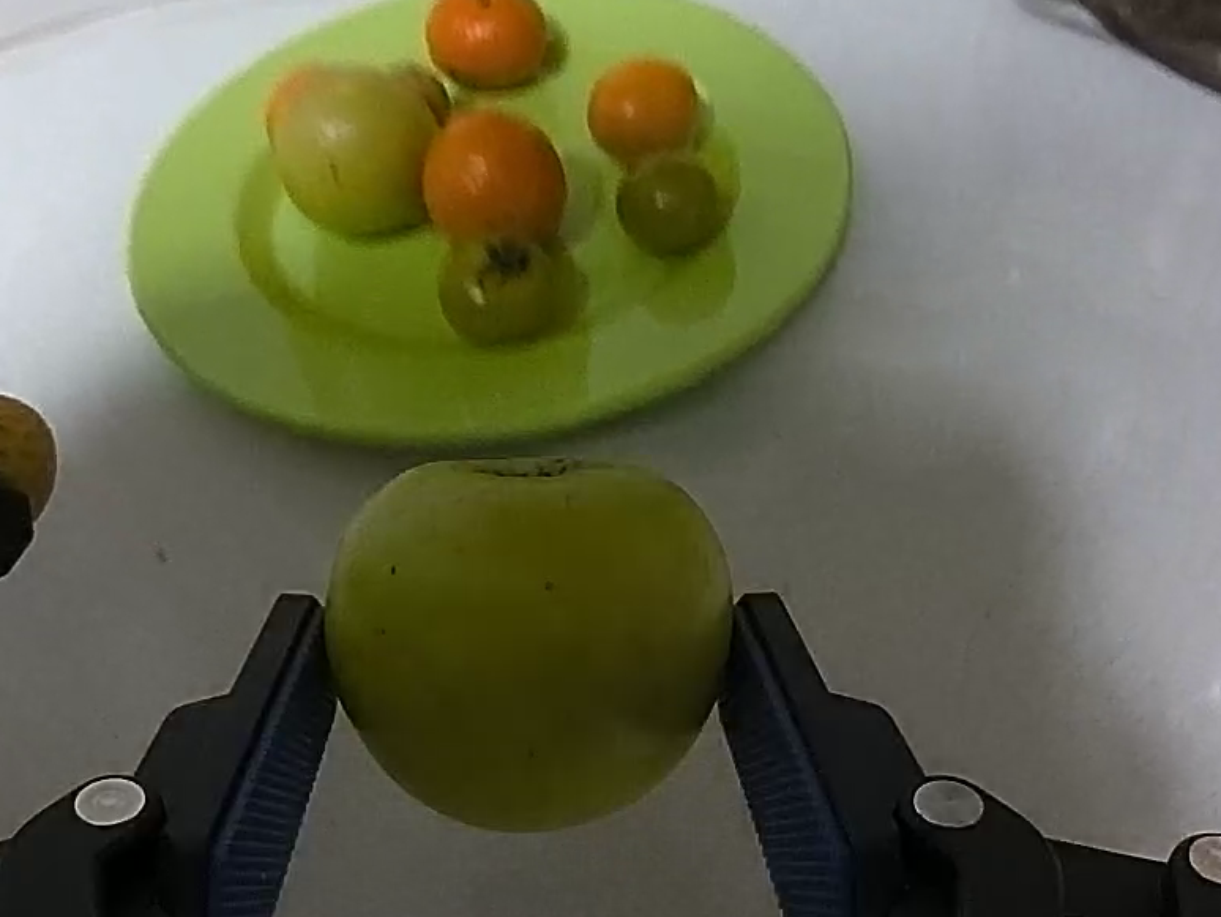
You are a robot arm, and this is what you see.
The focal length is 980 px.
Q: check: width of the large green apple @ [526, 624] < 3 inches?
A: Yes
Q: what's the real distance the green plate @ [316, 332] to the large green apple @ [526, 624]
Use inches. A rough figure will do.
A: 7
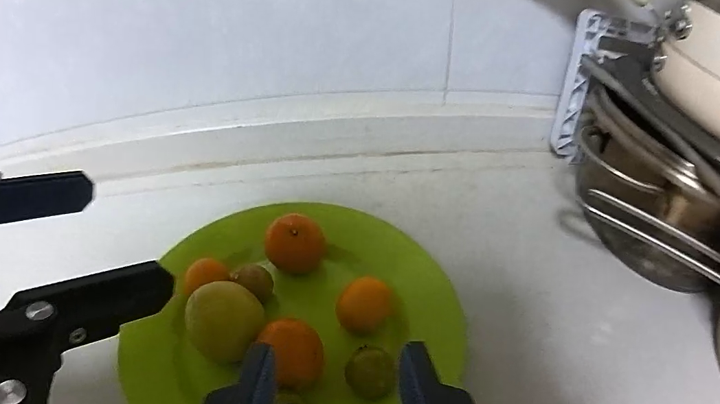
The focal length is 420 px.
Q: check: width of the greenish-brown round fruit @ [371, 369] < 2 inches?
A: Yes
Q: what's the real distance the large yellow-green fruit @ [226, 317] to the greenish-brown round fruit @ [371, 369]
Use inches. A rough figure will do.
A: 3
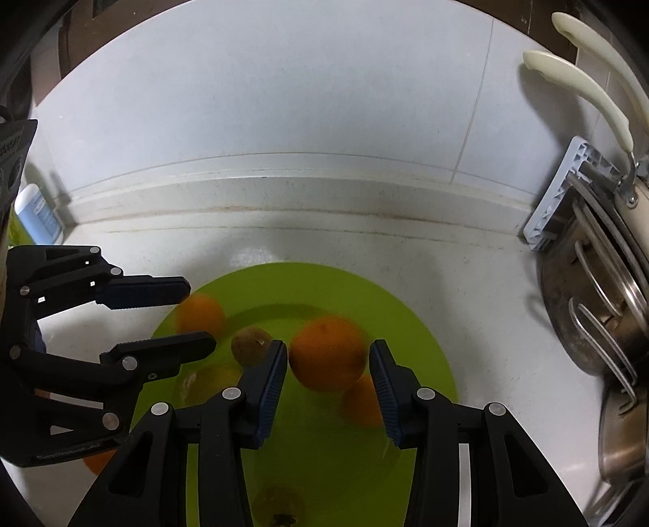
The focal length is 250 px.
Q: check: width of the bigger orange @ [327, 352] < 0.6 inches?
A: No
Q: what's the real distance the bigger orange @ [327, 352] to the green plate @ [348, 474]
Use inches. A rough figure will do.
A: 3
